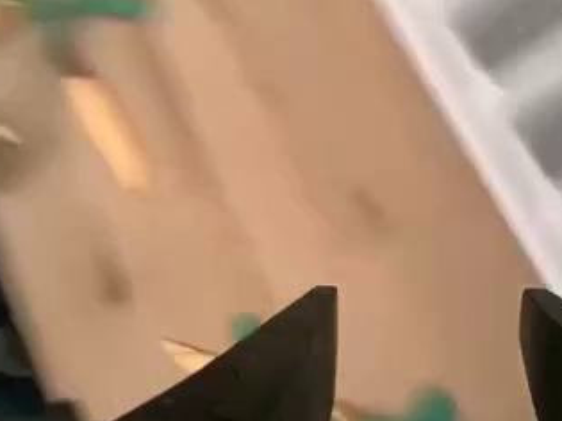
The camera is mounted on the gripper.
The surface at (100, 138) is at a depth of 15 in.
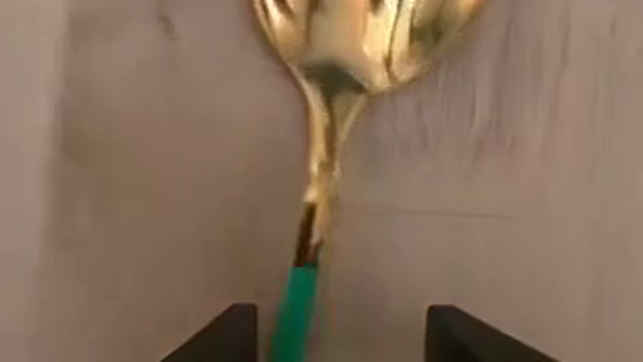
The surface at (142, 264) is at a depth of 4 in.
